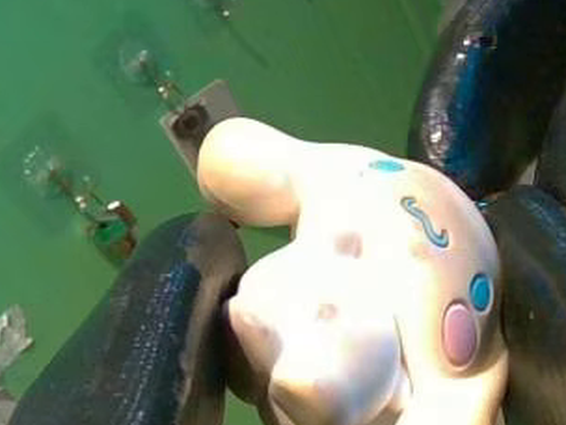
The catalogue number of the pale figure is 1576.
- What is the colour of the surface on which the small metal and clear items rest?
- Green
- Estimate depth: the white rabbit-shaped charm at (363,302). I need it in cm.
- Roughly 8.6 centimetres.
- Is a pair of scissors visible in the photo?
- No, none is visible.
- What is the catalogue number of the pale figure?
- The catalogue number of the pale figure is 1576.
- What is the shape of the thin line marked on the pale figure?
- A wavy, curled line
